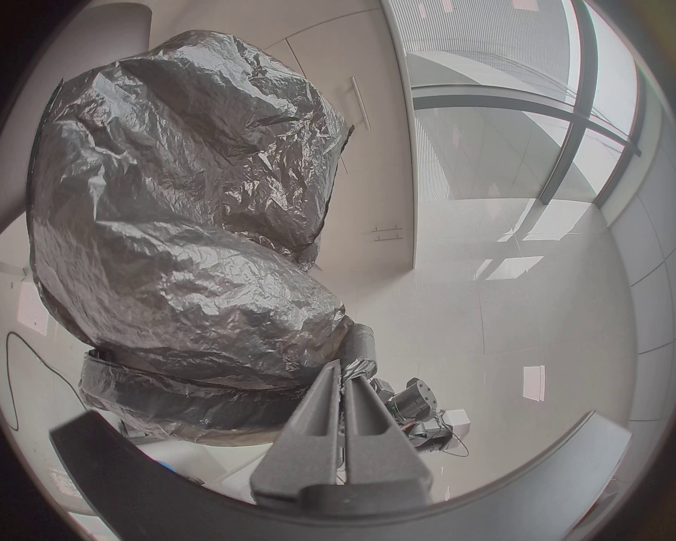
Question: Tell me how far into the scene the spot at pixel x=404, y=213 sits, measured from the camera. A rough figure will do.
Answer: Approx. 29 in

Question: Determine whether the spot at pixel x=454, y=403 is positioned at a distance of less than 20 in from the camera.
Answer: No

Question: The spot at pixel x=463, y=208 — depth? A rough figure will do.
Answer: Approx. 47 in

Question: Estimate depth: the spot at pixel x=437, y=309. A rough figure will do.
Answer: Approx. 40 in

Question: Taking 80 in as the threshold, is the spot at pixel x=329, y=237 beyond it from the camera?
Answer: No

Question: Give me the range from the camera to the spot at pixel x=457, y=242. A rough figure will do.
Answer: Approx. 44 in

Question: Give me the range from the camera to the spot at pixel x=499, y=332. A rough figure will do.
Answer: Approx. 32 in

